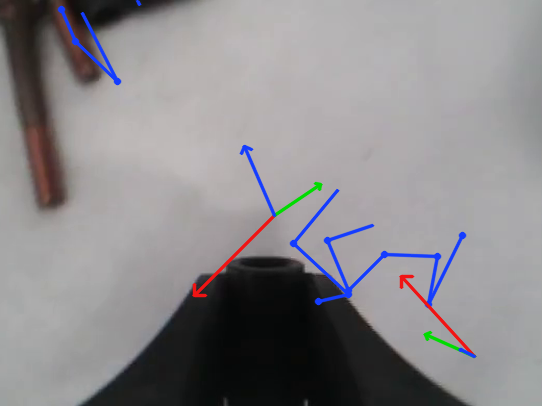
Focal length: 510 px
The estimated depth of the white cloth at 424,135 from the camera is 21.0 cm.
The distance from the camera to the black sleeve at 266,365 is 10.6 cm.
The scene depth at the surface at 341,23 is 20.3 cm.
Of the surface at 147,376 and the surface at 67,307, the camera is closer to the surface at 147,376.
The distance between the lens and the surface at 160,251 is 17.7 cm.
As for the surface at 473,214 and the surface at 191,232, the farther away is the surface at 473,214.
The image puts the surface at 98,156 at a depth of 17.4 cm.
